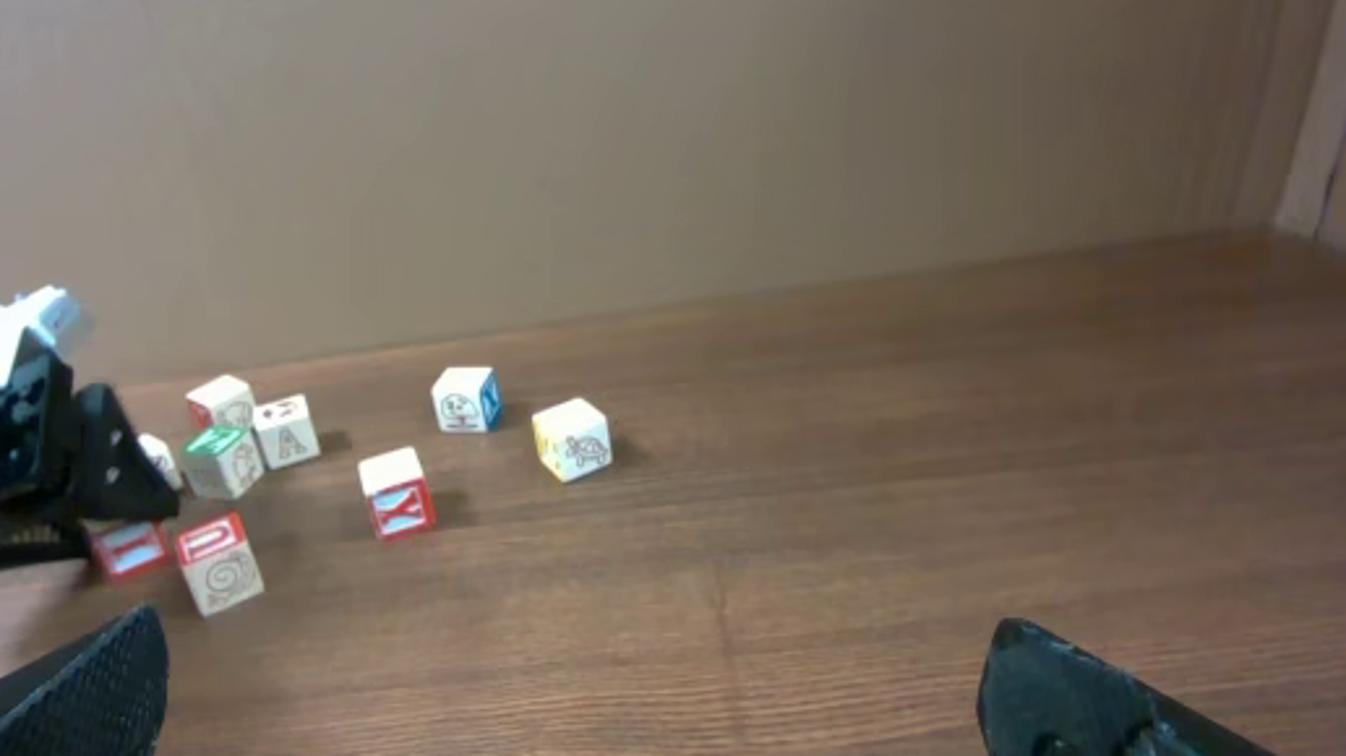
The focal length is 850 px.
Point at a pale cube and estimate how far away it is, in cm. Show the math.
Position in the image: (283, 426)
Edge pixels: (277, 403), (295, 463)
Size in pixels = √((295 − 277)² + (463 − 403)²) = 63 px
Actual size ≈ 3.7 cm
Distance from the camera = focal length × actual size / size in pixels = 850 × 3.7 / 63 = 49.9 cm
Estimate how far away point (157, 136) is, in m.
0.57
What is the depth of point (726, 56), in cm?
56.5
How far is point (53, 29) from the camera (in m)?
0.54
